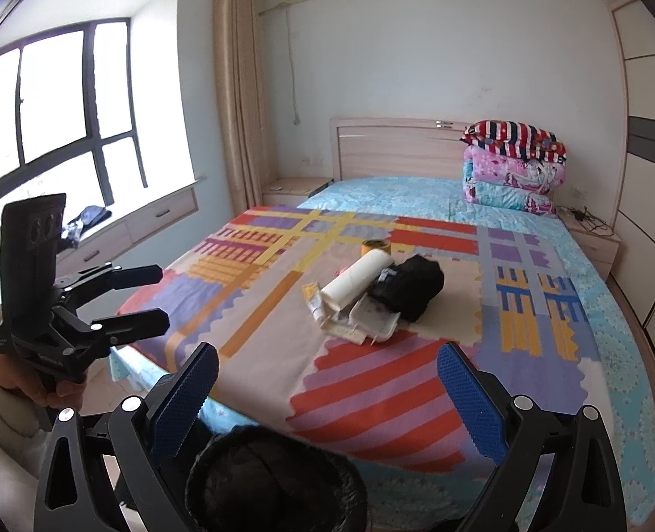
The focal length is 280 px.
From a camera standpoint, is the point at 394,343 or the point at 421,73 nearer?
the point at 394,343

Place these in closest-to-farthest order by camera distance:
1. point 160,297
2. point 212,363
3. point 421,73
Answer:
1. point 212,363
2. point 160,297
3. point 421,73

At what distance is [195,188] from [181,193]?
124 millimetres

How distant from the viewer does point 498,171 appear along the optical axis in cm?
126.1

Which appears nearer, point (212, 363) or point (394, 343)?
point (212, 363)

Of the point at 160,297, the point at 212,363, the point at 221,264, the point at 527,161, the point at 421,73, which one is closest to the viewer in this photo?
the point at 212,363

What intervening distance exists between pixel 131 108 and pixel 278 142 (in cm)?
140.5

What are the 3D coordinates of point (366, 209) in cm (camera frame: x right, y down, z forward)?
(20.6, -29.8, 141.9)

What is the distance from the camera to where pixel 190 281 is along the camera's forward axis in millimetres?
466

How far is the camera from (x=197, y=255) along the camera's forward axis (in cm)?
55.3

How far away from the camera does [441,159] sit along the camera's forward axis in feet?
5.866

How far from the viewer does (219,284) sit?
1.475 ft

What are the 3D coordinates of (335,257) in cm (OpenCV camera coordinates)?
(1.3, -1.5, 48.2)

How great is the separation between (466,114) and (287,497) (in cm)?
215.0

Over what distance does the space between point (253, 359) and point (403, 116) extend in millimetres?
1990

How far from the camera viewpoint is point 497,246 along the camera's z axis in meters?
0.459

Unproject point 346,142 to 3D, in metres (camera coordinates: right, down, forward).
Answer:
(0.145, -0.985, 2.026)

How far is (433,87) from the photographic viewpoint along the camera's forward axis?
153.4cm

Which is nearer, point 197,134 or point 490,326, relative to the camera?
point 490,326

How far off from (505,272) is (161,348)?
55.6 centimetres

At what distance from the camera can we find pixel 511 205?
1.312 metres

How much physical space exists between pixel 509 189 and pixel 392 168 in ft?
3.080

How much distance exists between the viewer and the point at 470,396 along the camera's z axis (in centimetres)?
7.7
